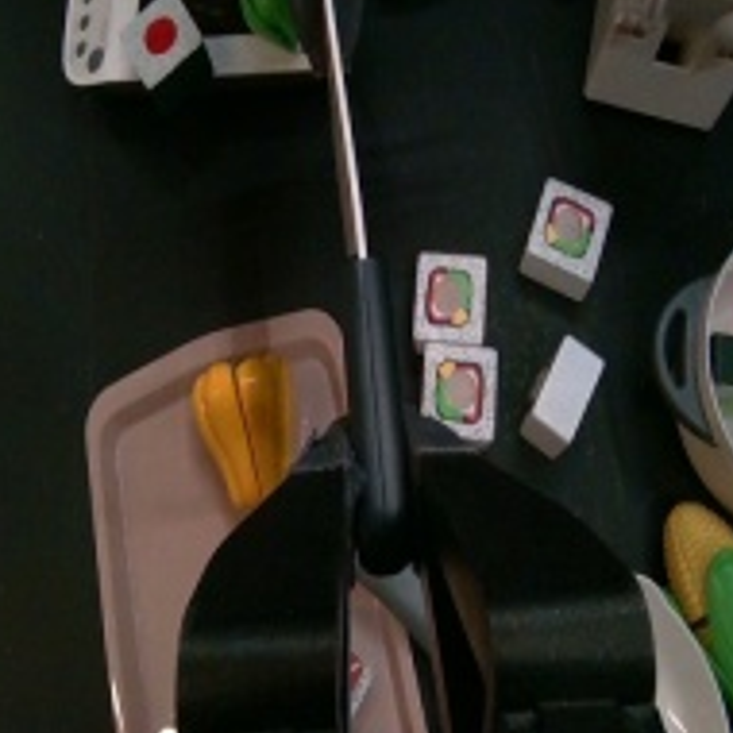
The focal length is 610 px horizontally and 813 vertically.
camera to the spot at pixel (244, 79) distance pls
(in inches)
About 15.3 inches.
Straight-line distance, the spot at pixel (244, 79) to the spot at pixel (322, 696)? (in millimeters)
approx 366 millimeters
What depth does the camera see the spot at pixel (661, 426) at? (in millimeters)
336 millimeters.
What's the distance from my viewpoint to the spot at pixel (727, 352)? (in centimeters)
Maybe 30.0 centimeters.
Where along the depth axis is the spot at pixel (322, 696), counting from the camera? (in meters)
About 0.072 meters from the camera.
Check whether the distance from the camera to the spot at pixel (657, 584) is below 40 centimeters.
Yes.
